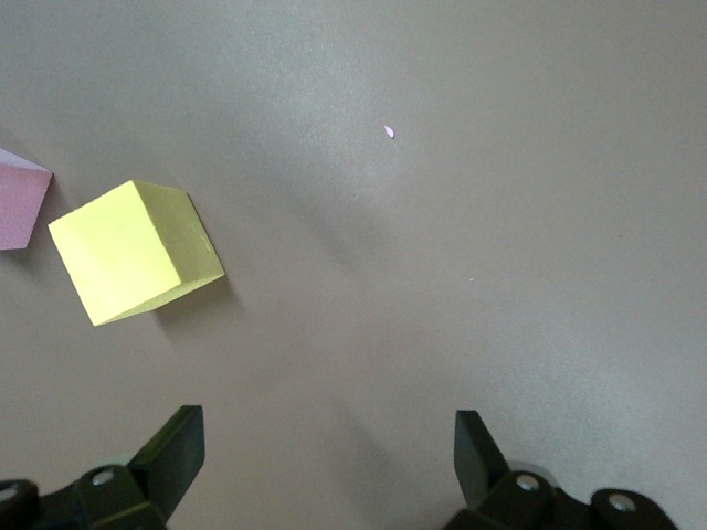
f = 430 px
The yellow block at pixel (136, 251) fixed: must the gripper move left to align with it? (yes/no)
Yes.
Sideways direction to move the gripper away from the bright pink block at pixel (23, 179)?
Right.
